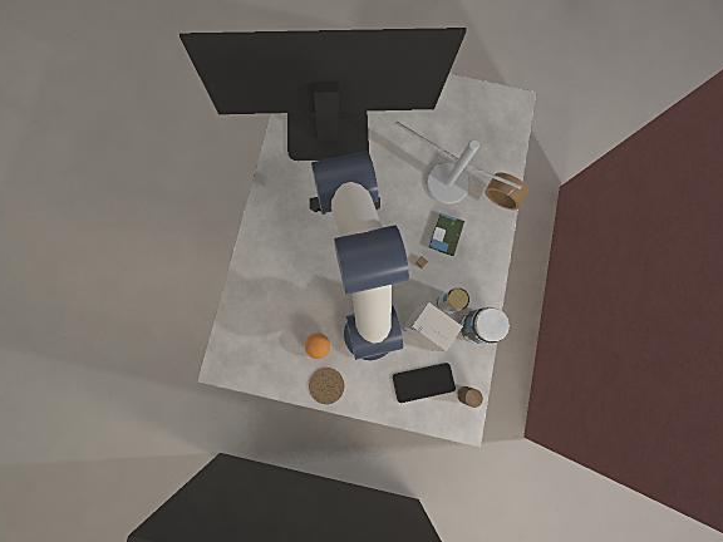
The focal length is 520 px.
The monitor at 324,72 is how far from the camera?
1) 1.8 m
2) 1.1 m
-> 2
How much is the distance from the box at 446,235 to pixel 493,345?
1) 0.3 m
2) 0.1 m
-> 1
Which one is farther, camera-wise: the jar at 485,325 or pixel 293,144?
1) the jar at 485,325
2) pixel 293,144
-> 2
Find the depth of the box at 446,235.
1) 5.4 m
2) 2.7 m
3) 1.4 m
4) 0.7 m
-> 3
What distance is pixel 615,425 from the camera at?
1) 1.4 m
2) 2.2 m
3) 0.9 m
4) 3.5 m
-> 1
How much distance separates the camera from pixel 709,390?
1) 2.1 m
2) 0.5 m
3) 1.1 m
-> 3
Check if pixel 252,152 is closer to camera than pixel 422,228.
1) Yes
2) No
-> 2
